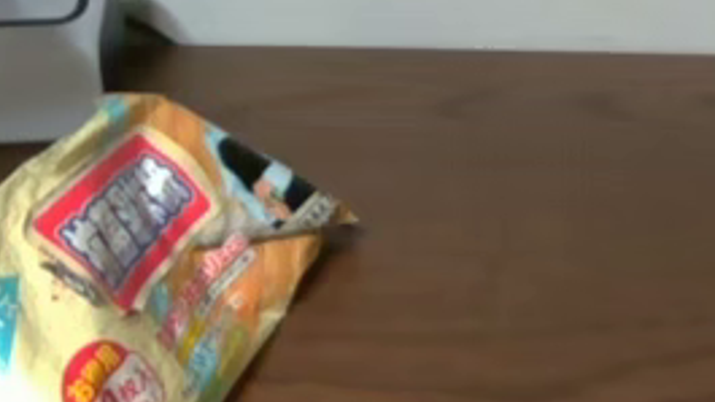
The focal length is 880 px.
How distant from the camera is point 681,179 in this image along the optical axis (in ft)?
1.482

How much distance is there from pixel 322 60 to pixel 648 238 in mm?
270

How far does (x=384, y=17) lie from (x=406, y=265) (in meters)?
0.251

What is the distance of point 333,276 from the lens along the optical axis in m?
0.395

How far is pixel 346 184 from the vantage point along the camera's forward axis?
1.510ft

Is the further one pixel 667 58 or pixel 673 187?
pixel 667 58

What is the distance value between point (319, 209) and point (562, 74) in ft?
0.834

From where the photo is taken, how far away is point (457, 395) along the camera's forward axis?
33.0 centimetres

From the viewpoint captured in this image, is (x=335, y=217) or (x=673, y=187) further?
(x=673, y=187)

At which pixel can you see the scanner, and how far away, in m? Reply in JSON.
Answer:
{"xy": [28, 36], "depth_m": 0.474}

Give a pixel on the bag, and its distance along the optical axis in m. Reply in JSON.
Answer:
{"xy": [101, 308], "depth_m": 0.299}

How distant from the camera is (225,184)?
358 millimetres

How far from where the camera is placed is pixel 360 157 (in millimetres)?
482

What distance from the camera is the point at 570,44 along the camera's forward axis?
59.1 centimetres

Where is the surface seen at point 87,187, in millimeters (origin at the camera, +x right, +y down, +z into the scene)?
(-95, -5, 320)

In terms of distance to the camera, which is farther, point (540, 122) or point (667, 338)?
point (540, 122)

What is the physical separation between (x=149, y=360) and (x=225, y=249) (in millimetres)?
59

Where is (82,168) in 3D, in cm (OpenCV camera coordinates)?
(-9.8, -1.2, 32.4)

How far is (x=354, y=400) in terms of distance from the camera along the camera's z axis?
1.083 feet
